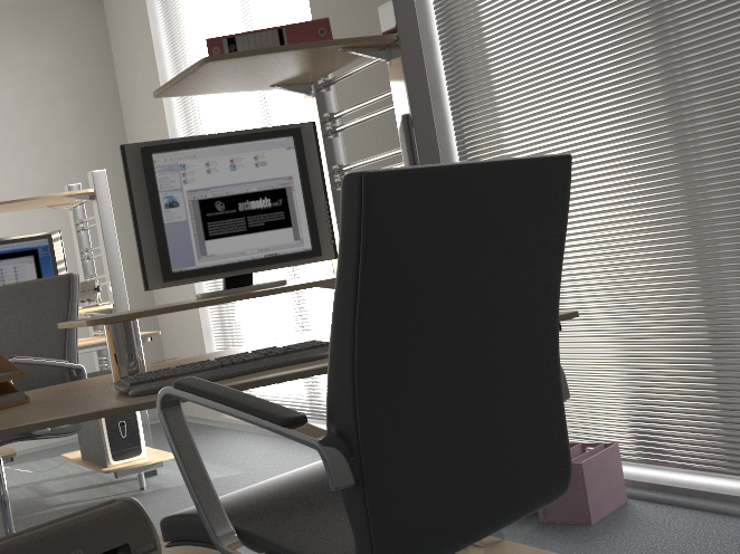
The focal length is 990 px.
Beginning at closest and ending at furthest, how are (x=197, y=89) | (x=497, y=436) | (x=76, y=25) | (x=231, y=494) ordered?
1. (x=497, y=436)
2. (x=231, y=494)
3. (x=197, y=89)
4. (x=76, y=25)

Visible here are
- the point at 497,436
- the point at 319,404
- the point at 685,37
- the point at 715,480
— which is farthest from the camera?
the point at 319,404

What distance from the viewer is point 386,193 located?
131cm

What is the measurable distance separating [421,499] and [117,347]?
1115mm

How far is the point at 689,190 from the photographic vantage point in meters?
2.99

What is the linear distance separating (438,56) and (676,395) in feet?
5.32

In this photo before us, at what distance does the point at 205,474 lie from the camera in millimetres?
1606

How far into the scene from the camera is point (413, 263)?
4.51 feet

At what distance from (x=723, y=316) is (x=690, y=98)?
651 millimetres

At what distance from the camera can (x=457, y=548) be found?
1.51m

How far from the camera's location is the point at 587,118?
3290 mm

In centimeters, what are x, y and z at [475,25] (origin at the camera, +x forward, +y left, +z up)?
(370, -39, 94)

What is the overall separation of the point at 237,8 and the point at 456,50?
7.13 ft

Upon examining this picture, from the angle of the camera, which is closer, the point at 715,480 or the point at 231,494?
the point at 231,494

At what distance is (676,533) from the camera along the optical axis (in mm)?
2844

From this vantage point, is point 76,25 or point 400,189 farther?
point 76,25

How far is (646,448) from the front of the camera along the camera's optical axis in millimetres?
3304

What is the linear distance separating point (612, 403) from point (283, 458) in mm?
1988

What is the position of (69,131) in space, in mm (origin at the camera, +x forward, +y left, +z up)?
(6741, 2053, 998)

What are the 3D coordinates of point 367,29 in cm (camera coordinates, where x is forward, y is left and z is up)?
(418, 1, 105)

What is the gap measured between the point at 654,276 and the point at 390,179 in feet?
6.70

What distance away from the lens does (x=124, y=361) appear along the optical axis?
231cm

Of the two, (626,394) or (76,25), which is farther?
(76,25)
